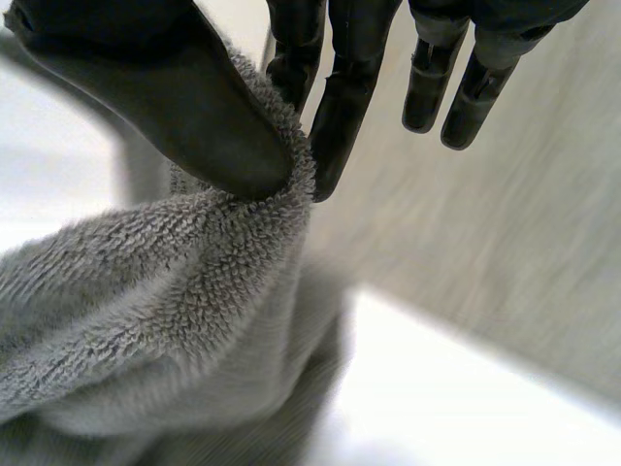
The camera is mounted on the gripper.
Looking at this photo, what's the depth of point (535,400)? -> It's roughly 50 cm from the lens.
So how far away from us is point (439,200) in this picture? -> I'd say 62 cm.
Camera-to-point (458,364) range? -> About 54 cm from the camera.
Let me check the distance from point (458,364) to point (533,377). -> I get 11 cm.
